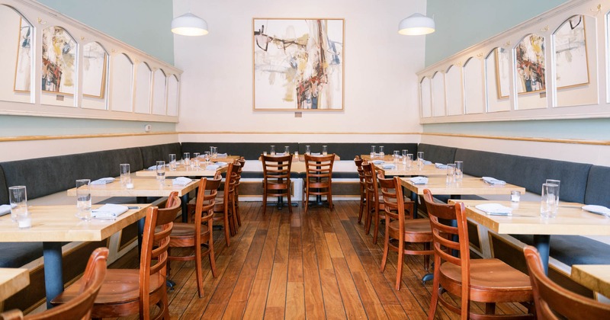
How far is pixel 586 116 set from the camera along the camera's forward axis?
360 cm

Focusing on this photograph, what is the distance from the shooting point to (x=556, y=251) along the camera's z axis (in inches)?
108

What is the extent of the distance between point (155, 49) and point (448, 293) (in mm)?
6402

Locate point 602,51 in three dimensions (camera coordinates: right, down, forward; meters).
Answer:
(2.55, -0.93, 3.38)

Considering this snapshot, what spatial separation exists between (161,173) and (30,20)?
1.99m

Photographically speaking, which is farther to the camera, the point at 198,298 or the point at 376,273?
the point at 376,273

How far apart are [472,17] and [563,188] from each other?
3.47 meters

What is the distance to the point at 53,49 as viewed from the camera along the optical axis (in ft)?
13.8

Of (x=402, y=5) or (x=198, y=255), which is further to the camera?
(x=402, y=5)

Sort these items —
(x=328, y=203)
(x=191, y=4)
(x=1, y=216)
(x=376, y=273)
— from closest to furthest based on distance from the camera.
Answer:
1. (x=1, y=216)
2. (x=376, y=273)
3. (x=328, y=203)
4. (x=191, y=4)

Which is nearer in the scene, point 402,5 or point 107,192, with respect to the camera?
point 107,192

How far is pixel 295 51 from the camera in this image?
7.77 metres

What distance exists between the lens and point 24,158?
382cm

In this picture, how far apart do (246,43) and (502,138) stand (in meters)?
5.04

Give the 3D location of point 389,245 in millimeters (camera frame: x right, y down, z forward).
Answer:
(782, 796, 3654)

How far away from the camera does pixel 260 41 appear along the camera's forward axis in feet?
25.5

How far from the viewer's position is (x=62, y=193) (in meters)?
4.00

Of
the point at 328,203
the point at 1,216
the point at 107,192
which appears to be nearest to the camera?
the point at 1,216

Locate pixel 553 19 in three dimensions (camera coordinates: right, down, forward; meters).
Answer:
(2.50, -1.41, 3.96)

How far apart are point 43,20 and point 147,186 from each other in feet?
6.96

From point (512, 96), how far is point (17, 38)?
535 centimetres

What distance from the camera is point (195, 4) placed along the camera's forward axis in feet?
25.6

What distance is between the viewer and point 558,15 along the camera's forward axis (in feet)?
12.7
